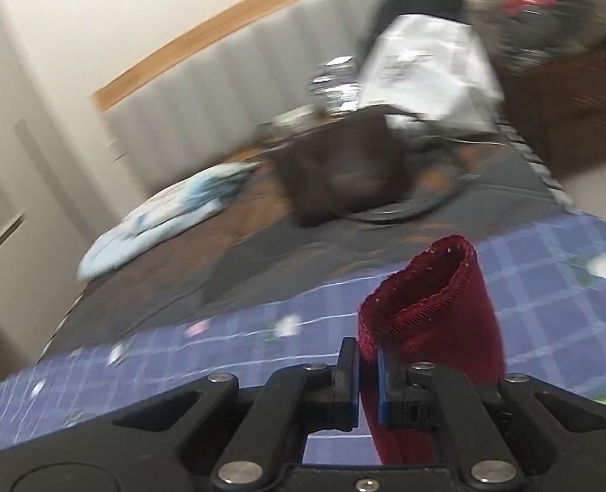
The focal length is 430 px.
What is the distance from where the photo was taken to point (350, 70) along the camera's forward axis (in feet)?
4.761

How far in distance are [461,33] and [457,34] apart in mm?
17

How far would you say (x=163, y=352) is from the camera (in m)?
0.774

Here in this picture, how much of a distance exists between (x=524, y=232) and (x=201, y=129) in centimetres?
143.7

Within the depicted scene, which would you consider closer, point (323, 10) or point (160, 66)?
point (323, 10)

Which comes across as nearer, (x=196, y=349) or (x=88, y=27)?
(x=196, y=349)

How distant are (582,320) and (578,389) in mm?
96

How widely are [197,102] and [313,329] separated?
1.307m

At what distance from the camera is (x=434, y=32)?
3.438 feet

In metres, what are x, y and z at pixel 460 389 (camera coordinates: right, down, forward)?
(0.032, 0.030, 0.082)

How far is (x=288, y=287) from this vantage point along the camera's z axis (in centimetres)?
82.4

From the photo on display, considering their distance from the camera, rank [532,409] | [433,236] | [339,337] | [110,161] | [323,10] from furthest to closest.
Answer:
[110,161]
[323,10]
[433,236]
[339,337]
[532,409]

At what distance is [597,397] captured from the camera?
0.332m

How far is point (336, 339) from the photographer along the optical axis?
60.2cm

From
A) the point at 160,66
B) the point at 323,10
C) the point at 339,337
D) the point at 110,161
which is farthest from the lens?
the point at 110,161

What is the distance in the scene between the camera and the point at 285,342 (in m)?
0.648

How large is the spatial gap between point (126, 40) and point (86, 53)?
0.851 feet

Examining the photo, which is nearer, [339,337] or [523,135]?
[339,337]

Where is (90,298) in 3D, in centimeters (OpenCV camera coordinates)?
(-72.7, 17.4, 133.2)

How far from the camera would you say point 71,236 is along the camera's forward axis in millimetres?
2016

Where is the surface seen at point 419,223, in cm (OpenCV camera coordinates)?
(21.7, -4.2, 78.8)

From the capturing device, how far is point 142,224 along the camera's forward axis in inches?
56.37

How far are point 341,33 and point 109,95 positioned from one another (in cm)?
106.7
